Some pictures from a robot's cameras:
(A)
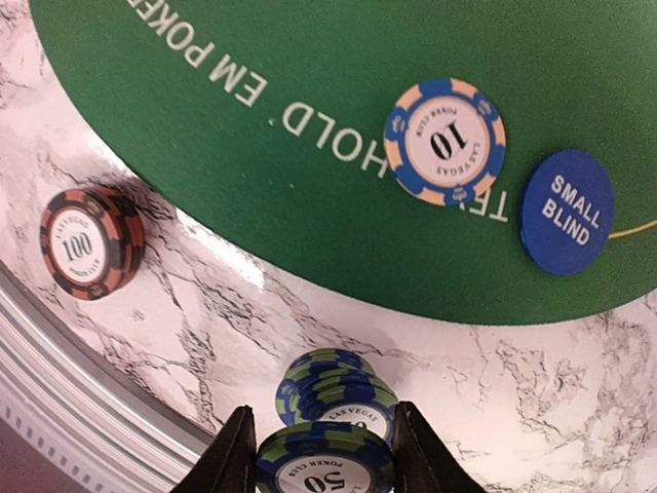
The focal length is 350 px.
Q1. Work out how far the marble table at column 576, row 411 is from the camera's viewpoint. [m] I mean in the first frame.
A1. About 0.145 metres.

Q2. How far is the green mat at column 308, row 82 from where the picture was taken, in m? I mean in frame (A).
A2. About 0.107 metres.

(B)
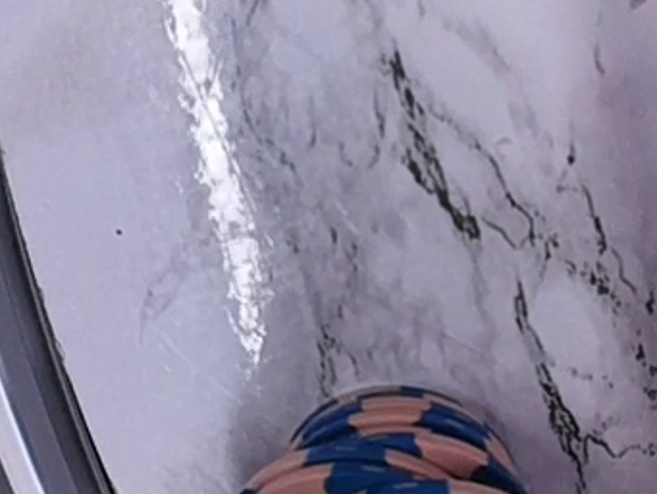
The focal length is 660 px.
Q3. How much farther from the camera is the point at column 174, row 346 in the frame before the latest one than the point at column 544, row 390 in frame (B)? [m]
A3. 0.036 metres.

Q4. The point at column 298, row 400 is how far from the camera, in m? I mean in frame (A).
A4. About 0.120 metres.

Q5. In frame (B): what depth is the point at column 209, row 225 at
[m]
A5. About 0.105 metres.

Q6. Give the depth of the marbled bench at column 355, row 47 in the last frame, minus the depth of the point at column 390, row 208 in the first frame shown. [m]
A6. -0.021 metres.

